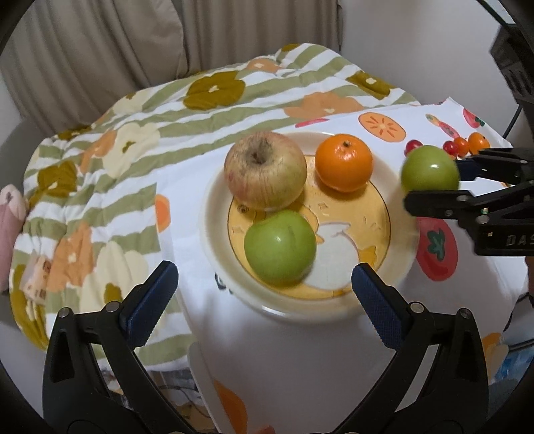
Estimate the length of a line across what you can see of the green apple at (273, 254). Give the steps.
Physical size ≈ 5.3 cm
Edges: (250, 266), (315, 234)
Apparent size = √((315 - 250)² + (266 - 234)²) = 72 px
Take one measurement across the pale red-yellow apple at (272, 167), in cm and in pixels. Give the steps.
Physical size ≈ 6.7 cm
Edges: (230, 190), (302, 152)
Apparent size = √((302 - 230)² + (190 - 152)²) = 81 px
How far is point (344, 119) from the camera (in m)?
0.293
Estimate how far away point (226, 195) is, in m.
0.199
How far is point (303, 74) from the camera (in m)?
0.699
